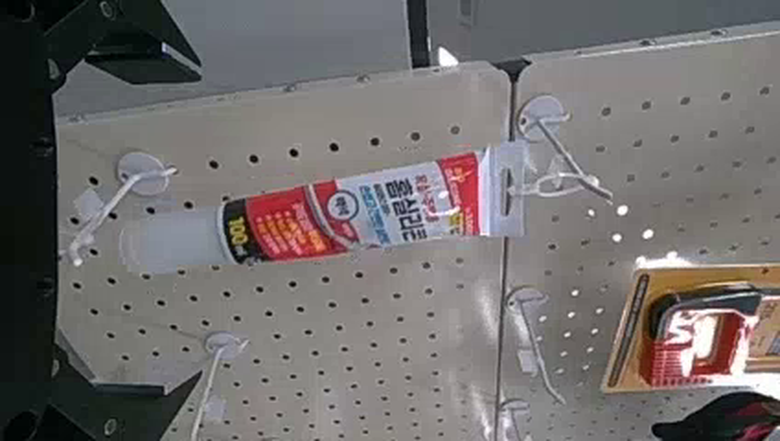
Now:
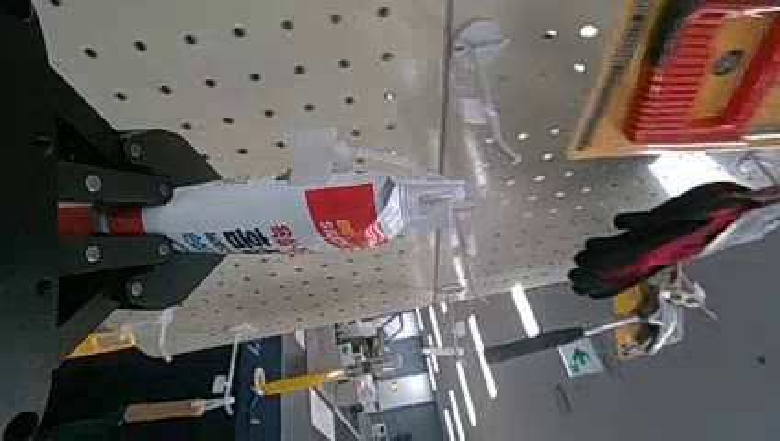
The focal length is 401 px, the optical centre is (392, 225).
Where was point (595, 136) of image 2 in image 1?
[621, 376]
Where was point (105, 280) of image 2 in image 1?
on the gripper
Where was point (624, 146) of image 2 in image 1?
[645, 385]
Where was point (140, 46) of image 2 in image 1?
[301, 308]
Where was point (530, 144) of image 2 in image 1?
[571, 358]
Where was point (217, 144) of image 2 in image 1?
[334, 364]
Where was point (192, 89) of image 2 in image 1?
[326, 331]
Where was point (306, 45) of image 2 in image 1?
[408, 305]
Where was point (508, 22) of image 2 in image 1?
[546, 287]
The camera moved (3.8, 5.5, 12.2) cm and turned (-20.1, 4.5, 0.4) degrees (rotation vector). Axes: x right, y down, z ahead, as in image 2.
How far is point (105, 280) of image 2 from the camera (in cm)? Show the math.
Match in image 1: it moves with the camera, so can't triangulate
Estimated depth ≈ 10.5 cm
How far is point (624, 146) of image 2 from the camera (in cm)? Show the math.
Match in image 1: (645, 385)
Lens distortion: small
Corrected for the turn = (645, 385) rotated by (20.1, -4.5, -0.4) degrees = (588, 232)
Shift in y = 232 - 146 = 86 px
Pixels from centre = 232 - 225 = 7 px
Depth = (focal length · move down - pixels from centre · move ahead) / shift = (401 · 5.5 - 7 · 12.2) / 86 = (2205.5 - 85.4) / 86 = 2120.1 / 86 = 24.7 cm
